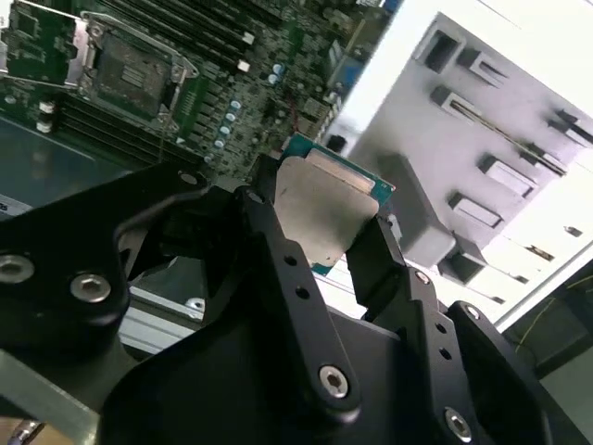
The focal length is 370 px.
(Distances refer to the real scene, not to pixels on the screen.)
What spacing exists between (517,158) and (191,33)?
12.86 inches

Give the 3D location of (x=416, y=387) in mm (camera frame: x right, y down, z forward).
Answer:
(26, 35, 77)

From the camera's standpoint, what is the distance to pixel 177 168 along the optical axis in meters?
0.110

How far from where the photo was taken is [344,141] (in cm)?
19.3

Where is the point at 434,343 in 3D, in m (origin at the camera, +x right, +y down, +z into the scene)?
(0.033, 0.030, 0.088)

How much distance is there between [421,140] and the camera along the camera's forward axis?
356 millimetres

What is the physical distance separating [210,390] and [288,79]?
0.300 m

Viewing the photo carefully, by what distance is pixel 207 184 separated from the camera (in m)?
0.111

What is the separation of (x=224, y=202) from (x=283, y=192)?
34mm

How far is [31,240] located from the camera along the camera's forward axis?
6.5cm

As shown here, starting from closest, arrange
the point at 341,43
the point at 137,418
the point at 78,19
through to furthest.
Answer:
the point at 137,418, the point at 341,43, the point at 78,19

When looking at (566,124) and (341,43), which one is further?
(566,124)

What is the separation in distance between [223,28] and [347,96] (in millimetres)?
176

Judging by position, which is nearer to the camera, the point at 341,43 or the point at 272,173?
the point at 272,173

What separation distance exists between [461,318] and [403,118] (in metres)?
0.271

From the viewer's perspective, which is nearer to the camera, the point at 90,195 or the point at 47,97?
the point at 90,195

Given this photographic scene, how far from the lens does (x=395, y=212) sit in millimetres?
309

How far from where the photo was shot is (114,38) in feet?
1.003

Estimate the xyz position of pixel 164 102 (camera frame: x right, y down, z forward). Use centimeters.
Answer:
(-11.9, -10.7, 33.3)

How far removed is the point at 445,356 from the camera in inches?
3.46

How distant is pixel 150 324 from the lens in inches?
18.98

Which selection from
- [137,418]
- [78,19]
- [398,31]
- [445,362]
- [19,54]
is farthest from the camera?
[19,54]

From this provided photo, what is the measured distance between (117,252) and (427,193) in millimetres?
360
